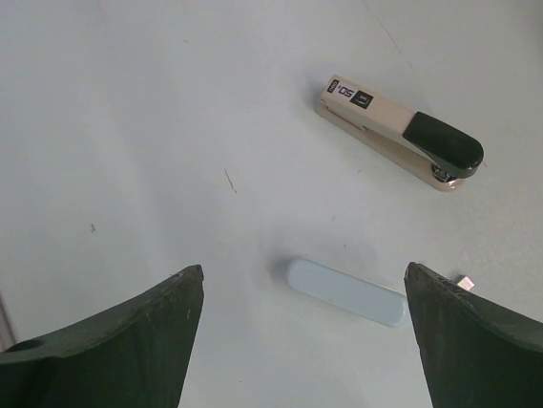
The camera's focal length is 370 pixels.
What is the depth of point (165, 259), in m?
0.345
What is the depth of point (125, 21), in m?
0.359
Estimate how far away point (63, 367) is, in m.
0.070
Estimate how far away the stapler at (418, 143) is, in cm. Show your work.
True size ≈ 14.5 cm
Opposite edges: (322, 92), (473, 173)
Apparent size = √((473 − 322)² + (173 − 92)²) = 171 px
Distance from the camera = focal length × true size / apparent size = 370 × 14.5 / 171 = 31.4 cm
